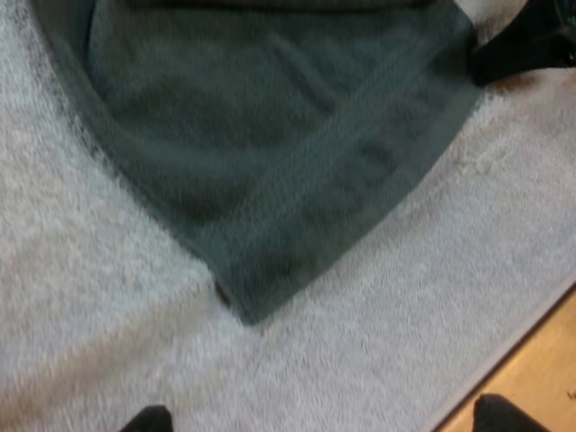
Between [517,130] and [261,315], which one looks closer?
[261,315]

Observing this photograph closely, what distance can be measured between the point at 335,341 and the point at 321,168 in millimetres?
105

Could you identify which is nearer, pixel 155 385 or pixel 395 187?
pixel 155 385

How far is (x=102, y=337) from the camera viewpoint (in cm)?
27.6

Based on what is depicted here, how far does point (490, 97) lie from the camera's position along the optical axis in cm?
41.7

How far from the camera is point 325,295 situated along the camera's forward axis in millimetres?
327

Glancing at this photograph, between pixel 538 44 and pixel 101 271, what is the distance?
30.2 centimetres

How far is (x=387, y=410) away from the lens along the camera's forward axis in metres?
0.32

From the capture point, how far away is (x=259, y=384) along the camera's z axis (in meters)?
0.30

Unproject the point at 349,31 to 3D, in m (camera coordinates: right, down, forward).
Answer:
(0.034, -0.131, 0.371)

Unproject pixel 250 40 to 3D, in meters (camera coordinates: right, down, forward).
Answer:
(-0.030, -0.115, 0.341)

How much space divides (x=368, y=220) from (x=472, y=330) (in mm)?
102

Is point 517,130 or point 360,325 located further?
point 517,130

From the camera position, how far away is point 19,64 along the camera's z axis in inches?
11.51

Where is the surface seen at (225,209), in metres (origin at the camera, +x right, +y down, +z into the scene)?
(-0.042, -0.010, 0.312)

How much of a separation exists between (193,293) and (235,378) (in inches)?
1.99

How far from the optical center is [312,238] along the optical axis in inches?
12.96

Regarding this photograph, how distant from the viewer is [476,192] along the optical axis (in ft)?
1.29

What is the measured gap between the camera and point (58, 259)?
0.910 ft

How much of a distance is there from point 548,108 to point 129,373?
1.223 feet

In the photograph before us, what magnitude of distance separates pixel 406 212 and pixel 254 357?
0.14m
